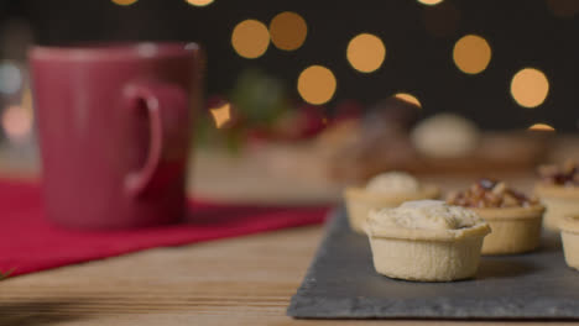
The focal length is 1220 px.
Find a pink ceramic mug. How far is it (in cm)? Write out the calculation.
Position in the image: (115, 130)
Edge pixels: (105, 226), (125, 43)
Apparent size = √((125 − 105)² + (226 − 43)²) = 184 px
Real size ≈ 10.4 cm
Depth = focal length × real size ÷ apparent size = 1220 × 10.4 ÷ 184 = 69.0 cm
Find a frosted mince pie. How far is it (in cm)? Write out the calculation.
Position in the image: (426, 241)
Edge pixels: (370, 240), (481, 242)
Apparent size = √((481 − 370)² + (242 − 240)²) = 111 px
Real size ≈ 5.0 cm
Depth = focal length × real size ÷ apparent size = 1220 × 5.0 ÷ 111 = 55.0 cm
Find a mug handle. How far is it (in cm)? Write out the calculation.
Position in the image: (161, 133)
Edge pixels: (157, 188), (162, 83)
Apparent size = √((162 − 157)² + (188 − 83)²) = 105 px
Real size ≈ 5.8 cm
Depth = focal length × real size ÷ apparent size = 1220 × 5.8 ÷ 105 = 67.4 cm
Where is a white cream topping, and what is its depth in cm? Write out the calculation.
Position in the image: (424, 216)
Edge pixels: (369, 216), (483, 220)
Apparent size = √((483 − 369)² + (220 − 216)²) = 114 px
Real size ≈ 5.2 cm
Depth = focal length × real size ÷ apparent size = 1220 × 5.2 ÷ 114 = 55.6 cm
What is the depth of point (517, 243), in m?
0.61
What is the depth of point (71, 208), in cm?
69.6
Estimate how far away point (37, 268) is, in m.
0.59
